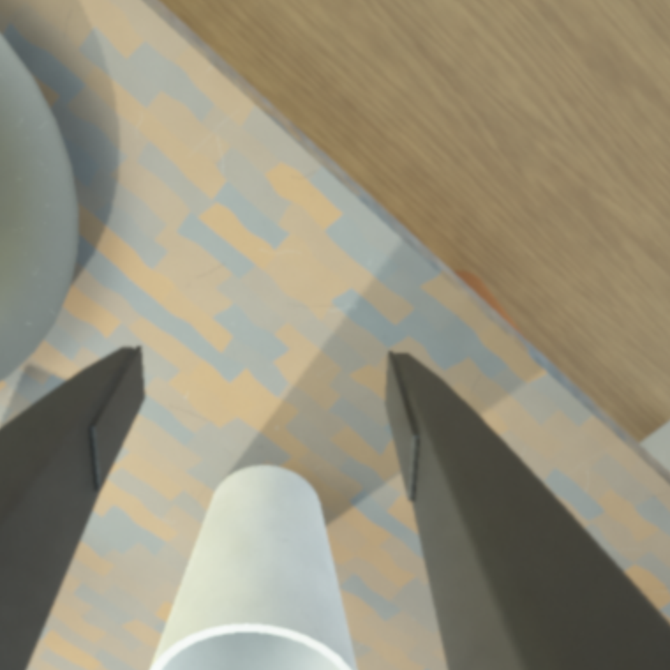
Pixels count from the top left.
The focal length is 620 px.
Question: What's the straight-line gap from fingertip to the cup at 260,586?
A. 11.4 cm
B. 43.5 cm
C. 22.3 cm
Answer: A.

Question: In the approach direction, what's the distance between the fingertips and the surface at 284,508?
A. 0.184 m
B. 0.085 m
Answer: B.

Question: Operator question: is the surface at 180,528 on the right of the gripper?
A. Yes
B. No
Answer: B.

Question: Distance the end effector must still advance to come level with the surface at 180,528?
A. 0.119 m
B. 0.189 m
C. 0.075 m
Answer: A.

